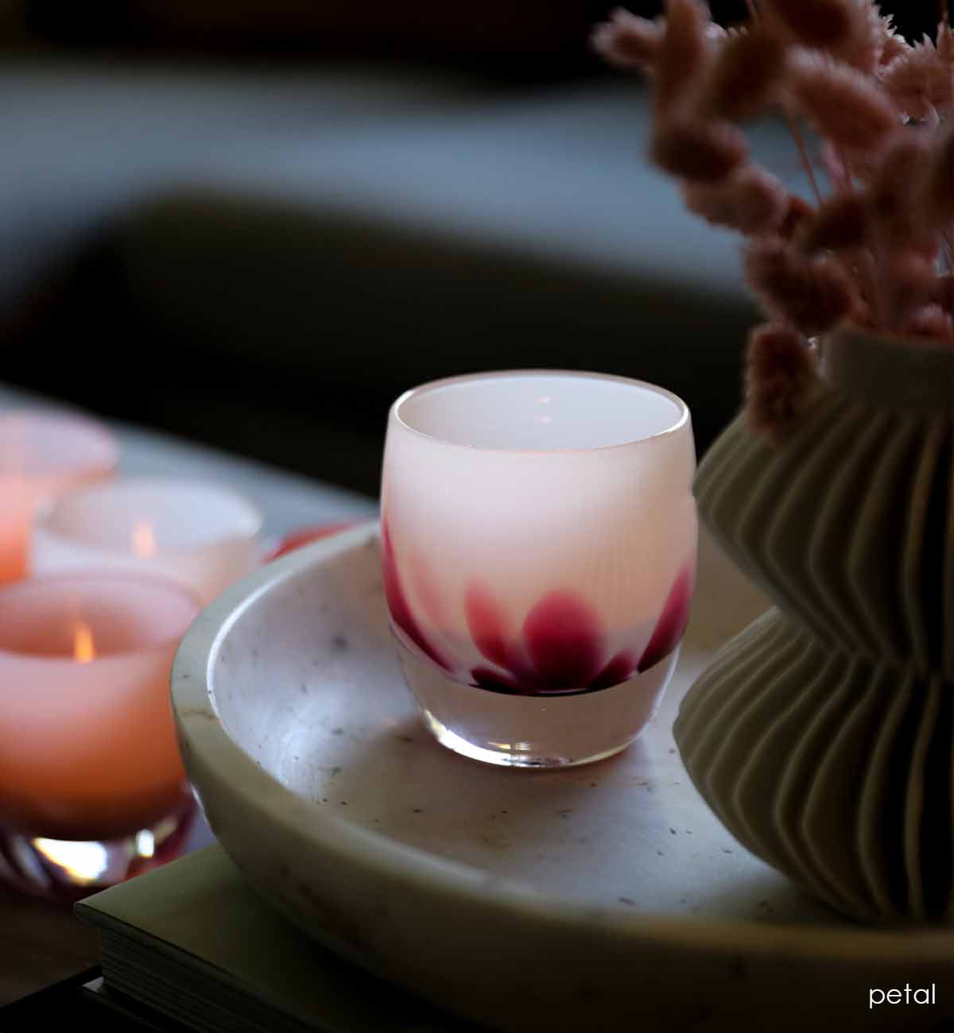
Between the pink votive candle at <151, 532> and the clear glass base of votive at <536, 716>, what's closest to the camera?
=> The clear glass base of votive
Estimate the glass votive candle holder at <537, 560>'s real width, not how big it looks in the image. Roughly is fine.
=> 7 centimeters
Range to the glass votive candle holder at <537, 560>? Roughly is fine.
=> 48 centimeters
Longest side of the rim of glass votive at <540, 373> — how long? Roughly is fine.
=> 7 centimeters
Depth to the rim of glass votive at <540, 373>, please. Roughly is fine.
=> 53 centimeters
